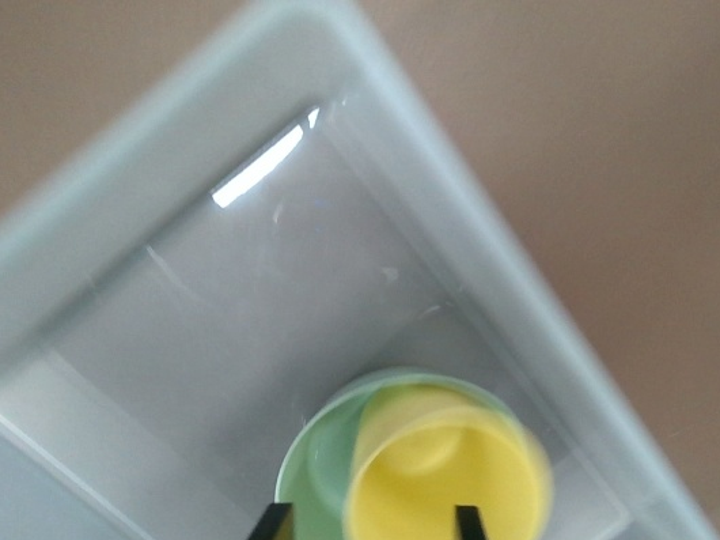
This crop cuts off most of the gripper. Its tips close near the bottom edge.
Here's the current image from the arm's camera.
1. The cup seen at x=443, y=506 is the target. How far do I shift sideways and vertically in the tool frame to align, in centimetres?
2.7 centimeters right, then 2.2 centimeters down
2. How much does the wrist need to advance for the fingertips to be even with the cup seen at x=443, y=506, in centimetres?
~6.9 centimeters
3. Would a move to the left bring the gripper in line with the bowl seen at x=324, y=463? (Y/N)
Y
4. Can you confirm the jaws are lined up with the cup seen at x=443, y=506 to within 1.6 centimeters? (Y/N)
N
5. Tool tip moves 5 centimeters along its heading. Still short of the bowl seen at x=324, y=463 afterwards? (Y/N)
Y
